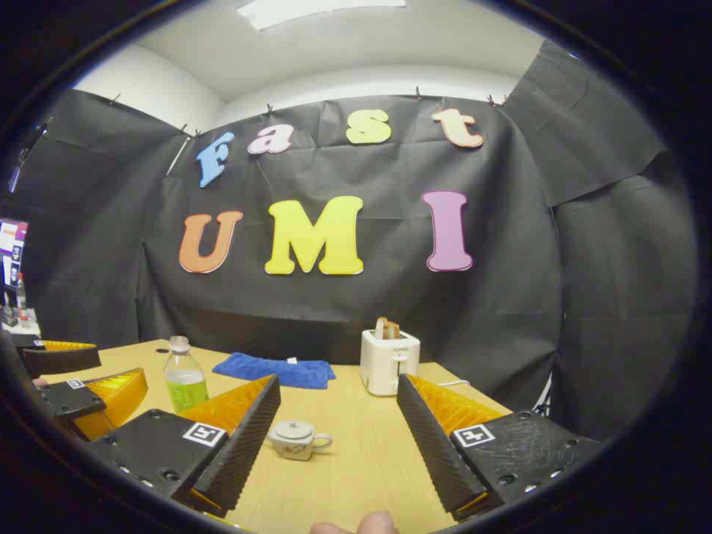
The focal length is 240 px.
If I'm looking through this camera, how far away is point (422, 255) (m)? 0.805 meters
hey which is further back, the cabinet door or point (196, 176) no cabinet door visible
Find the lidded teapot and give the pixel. (296, 438)
